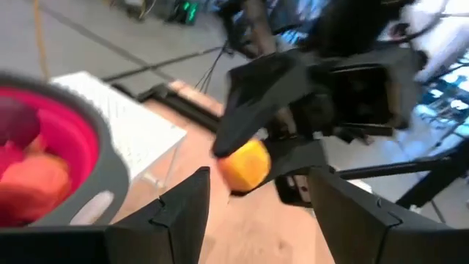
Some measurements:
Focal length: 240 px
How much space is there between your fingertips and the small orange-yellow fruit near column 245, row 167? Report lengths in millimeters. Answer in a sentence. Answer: The separation between the fingertips and the small orange-yellow fruit near column 245, row 167 measures 17 millimeters.
